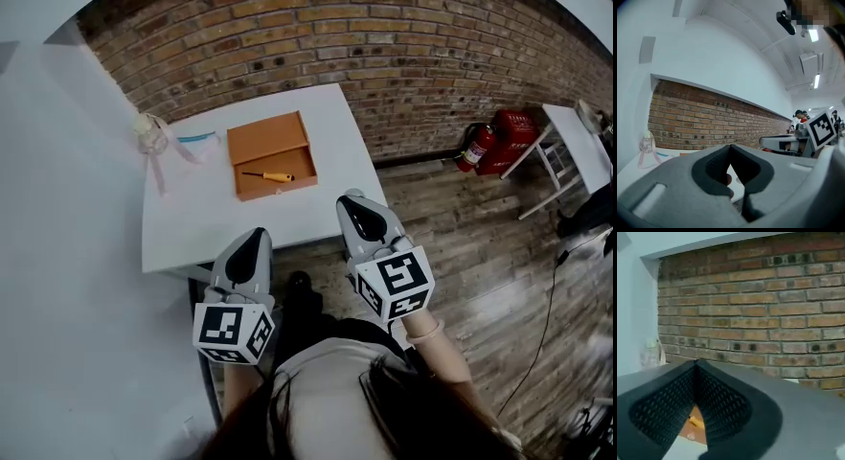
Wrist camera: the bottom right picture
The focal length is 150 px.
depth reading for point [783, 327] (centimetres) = 71
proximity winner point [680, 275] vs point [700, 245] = point [700, 245]
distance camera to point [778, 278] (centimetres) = 66
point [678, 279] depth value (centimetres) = 78
